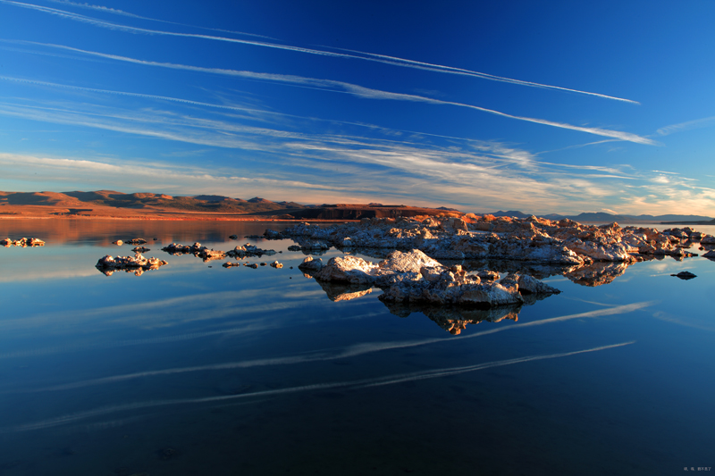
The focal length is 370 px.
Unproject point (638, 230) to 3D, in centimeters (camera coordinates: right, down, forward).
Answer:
(2063, -52, 2708)

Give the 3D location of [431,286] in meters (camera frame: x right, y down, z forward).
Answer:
(1.71, 1.12, 8.54)

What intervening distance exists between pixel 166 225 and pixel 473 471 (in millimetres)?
42223

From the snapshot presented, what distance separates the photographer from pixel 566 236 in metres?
21.5

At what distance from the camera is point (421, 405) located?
12.2 feet

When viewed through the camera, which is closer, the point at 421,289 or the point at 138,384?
the point at 138,384

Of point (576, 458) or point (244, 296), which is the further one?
point (244, 296)

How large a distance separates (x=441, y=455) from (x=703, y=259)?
73.0ft

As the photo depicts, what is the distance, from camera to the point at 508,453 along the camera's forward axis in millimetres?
3004

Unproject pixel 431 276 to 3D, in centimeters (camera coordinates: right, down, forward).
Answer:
(184, 96, 920)

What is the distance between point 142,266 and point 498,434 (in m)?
12.3

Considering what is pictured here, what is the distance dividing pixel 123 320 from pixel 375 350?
4.46m

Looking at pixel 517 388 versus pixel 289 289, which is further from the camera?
pixel 289 289

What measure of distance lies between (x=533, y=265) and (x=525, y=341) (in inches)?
417

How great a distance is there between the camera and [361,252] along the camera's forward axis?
63.0 feet

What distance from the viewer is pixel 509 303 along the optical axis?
8148 millimetres

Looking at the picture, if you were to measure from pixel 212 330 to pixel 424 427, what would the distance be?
3933 mm

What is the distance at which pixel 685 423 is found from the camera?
351 centimetres

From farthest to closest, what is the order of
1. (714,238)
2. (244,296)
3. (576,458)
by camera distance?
(714,238)
(244,296)
(576,458)

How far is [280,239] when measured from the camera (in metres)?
26.9

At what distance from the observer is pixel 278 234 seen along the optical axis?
30062 millimetres

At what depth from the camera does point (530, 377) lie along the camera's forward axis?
4469mm

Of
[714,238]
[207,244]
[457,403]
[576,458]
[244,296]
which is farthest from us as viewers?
[714,238]
